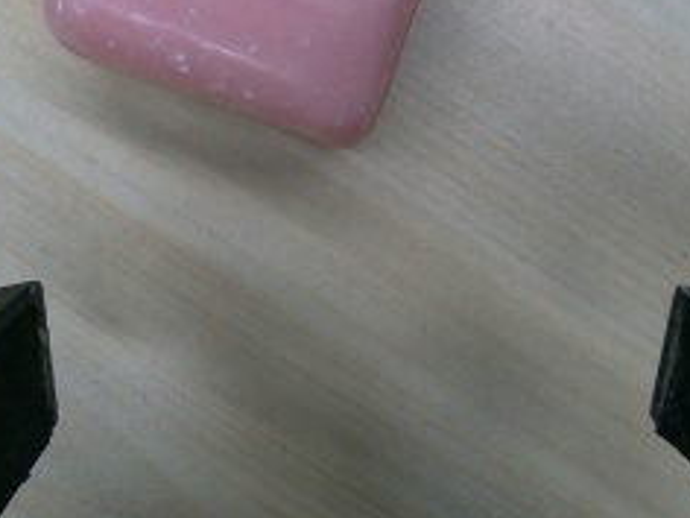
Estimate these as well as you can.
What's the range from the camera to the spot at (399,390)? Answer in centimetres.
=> 12.9 cm
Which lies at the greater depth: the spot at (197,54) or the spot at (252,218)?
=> The spot at (252,218)
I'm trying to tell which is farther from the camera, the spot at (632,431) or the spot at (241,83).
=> The spot at (632,431)
